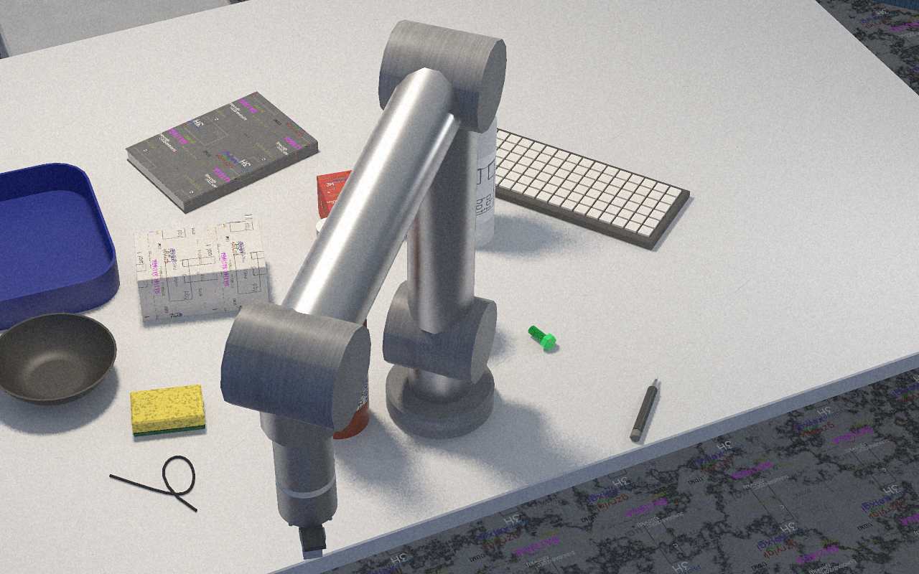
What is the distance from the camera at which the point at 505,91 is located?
2.80 meters

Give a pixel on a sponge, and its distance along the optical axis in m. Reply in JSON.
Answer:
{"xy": [167, 410], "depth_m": 2.266}

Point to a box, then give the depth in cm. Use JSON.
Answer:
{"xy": [199, 270], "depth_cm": 238.8}

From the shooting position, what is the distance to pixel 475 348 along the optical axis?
7.177ft

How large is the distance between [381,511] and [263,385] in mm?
507

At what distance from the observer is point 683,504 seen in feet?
10.96

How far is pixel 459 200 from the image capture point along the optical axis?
6.780 feet

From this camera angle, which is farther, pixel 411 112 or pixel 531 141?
pixel 531 141

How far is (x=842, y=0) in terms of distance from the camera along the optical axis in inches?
179.34

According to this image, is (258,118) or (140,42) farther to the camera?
(140,42)

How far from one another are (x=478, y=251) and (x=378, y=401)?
0.31 metres

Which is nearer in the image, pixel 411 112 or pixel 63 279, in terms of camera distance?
pixel 411 112

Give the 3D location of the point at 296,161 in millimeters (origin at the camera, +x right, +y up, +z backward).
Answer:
(-229, 177, -2666)

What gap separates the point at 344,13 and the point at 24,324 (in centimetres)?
84.6

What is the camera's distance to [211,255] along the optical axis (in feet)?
7.91

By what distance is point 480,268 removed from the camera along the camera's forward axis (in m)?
2.50

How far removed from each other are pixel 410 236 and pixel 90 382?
0.48m

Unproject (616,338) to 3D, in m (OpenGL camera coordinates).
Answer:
(0.199, -0.065, -2.403)

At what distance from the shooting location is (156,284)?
2382 mm
